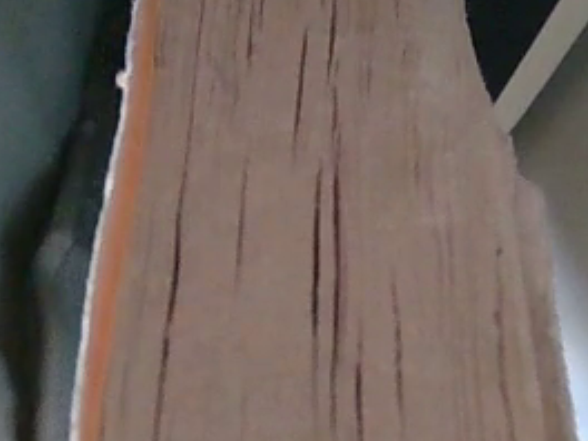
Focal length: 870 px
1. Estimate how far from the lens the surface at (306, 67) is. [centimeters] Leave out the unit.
7.6
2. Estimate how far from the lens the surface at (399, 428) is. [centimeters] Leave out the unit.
6.1
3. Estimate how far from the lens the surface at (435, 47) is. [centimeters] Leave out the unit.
7.9
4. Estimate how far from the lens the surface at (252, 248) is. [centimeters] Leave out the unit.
6.6
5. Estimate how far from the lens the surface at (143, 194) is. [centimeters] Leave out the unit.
6.8
